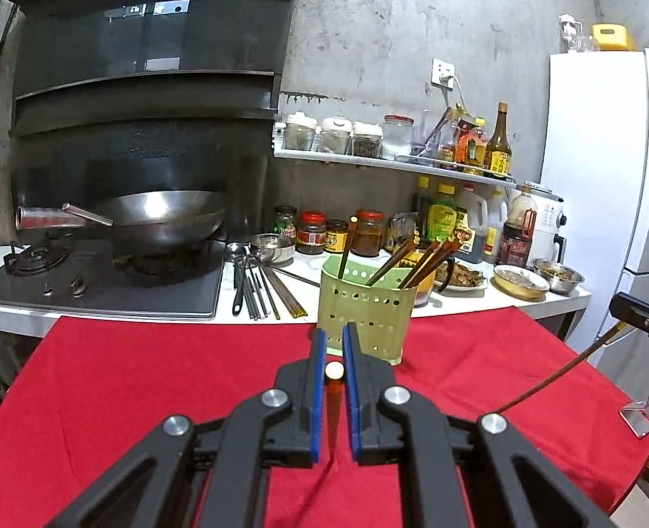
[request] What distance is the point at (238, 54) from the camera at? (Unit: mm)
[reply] 656
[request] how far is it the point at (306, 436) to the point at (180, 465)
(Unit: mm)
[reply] 32
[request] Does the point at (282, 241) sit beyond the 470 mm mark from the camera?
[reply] Yes
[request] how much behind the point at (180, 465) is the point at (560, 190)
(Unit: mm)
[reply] 894
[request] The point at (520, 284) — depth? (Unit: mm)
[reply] 723
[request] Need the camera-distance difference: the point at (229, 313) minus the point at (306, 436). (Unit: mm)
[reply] 481
